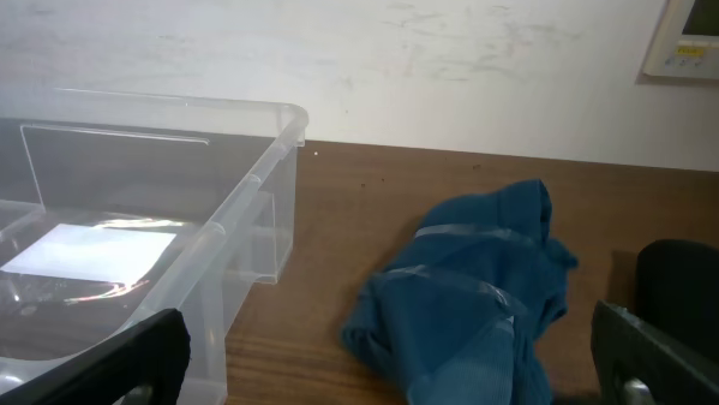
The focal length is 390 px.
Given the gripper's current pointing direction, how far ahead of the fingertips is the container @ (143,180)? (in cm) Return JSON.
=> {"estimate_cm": 28.8}
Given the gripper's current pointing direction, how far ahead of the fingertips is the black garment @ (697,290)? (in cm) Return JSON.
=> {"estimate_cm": 17.5}
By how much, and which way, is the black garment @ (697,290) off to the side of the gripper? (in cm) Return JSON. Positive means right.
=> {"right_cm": 25.6}
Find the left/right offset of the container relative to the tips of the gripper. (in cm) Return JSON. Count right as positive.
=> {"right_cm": -23.7}
